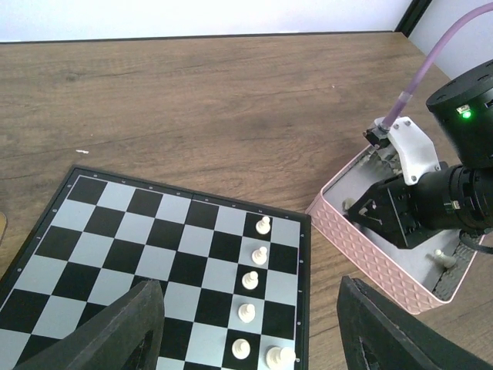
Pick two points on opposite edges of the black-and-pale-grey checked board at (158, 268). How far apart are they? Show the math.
Physical span ≈ 28.7 cm
Endpoints: (9, 268), (309, 268)
Apparent span = 309 - 9 = 300 px
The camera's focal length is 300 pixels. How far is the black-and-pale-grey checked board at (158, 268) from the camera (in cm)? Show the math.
Distance from the camera = focal length · physical span / apparent span = 300 · 28.7 / 300 = 28.7 cm
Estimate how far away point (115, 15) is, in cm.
50.8
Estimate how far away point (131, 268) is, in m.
0.289
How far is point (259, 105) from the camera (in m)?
0.482
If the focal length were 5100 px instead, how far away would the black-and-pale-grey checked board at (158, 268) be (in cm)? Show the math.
Distance from the camera = focal length · physical span / apparent span = 5100 · 28.7 / 300 = 487.9 cm
